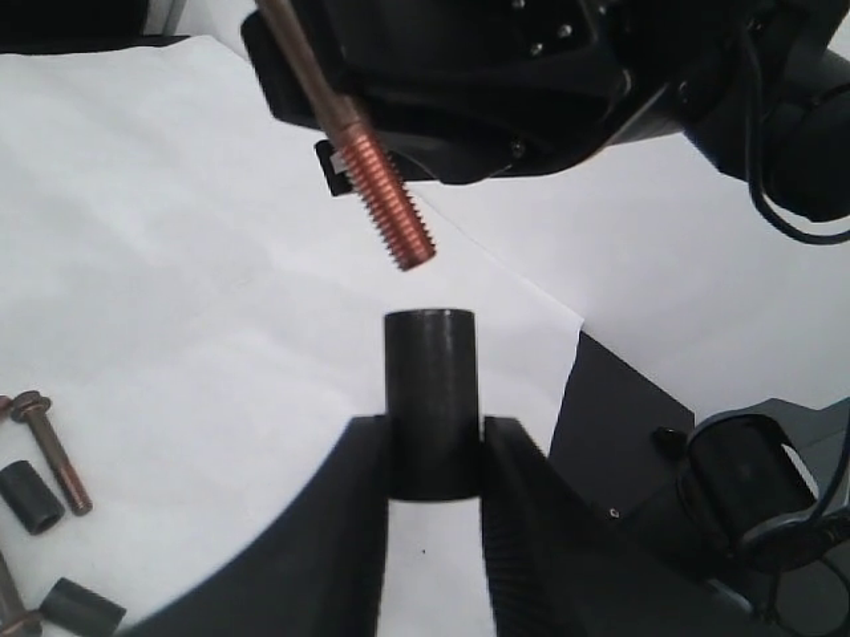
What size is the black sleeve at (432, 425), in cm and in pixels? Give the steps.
Actual size ≈ 3.4 cm
Endpoints: (430, 310), (434, 501)
Size in pixels = √((434 − 430)² + (501 − 310)²) = 191 px
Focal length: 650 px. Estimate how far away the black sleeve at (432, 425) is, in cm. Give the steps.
Distance from the camera = focal length × actual size / size in pixels = 650 × 3.4 / 191 = 11.6 cm
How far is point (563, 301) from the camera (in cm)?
80.6
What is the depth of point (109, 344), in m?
0.43
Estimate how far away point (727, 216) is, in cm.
69.9
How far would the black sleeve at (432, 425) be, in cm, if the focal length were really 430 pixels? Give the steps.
Distance from the camera = focal length × actual size / size in pixels = 430 × 3.4 / 191 = 7.7 cm
